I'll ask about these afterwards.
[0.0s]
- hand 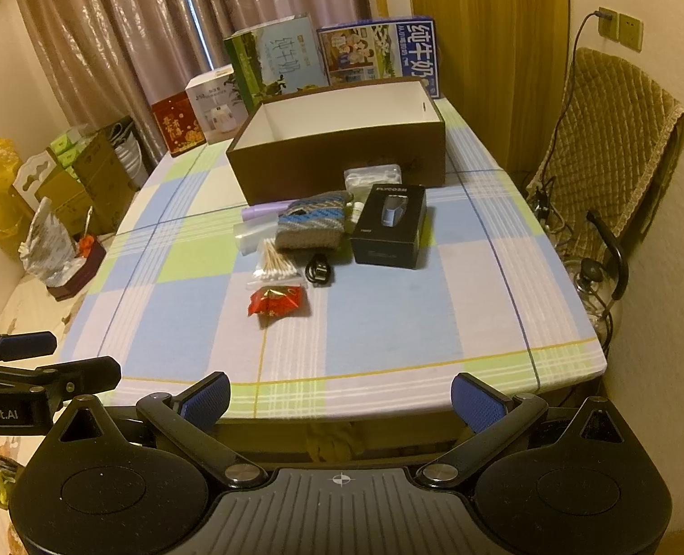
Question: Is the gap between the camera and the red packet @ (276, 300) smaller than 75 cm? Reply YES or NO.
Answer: YES

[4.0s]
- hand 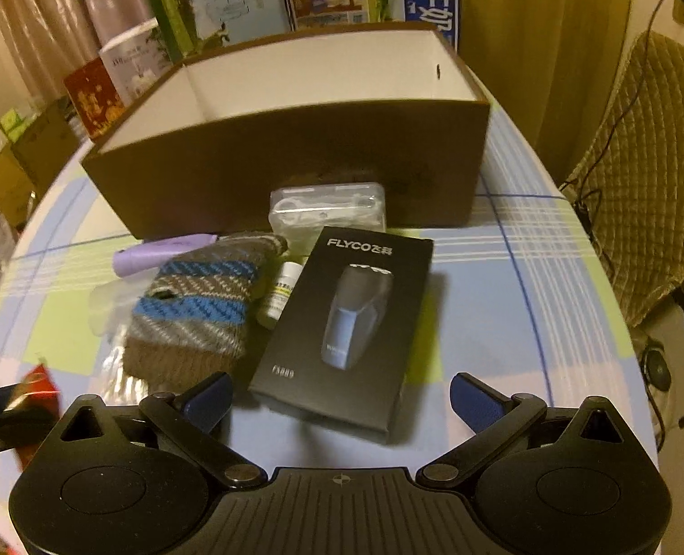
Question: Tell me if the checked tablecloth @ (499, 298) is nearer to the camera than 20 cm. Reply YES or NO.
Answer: NO

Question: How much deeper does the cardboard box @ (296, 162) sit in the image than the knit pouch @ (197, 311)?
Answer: about 3.7 cm

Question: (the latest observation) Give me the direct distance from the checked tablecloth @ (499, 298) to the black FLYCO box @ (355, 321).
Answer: about 12.1 cm

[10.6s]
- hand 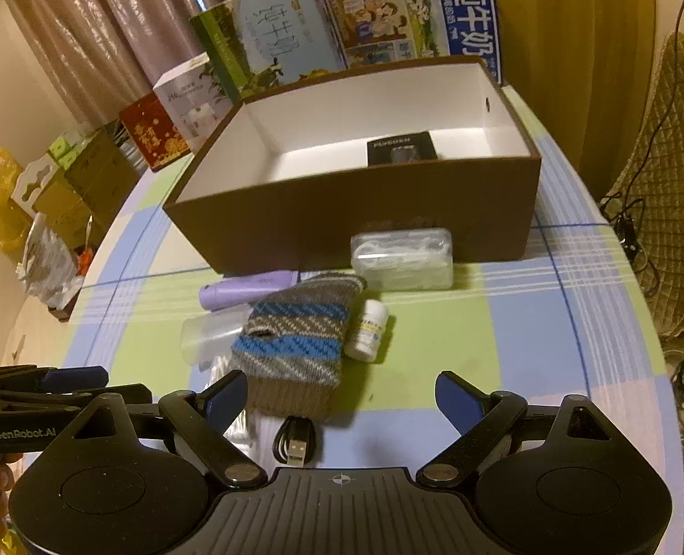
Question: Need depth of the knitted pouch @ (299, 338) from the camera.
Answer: about 24.8 cm

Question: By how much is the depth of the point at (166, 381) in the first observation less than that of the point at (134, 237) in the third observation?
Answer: 14.8 cm

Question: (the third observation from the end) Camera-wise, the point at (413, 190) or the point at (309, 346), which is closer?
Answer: the point at (309, 346)

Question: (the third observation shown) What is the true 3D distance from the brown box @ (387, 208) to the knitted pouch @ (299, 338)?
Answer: about 12.4 cm

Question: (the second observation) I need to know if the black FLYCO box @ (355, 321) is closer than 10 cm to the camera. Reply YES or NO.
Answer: NO

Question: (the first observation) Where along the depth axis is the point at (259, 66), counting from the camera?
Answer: about 67.0 cm

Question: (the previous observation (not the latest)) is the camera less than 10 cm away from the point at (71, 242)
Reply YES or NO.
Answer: NO

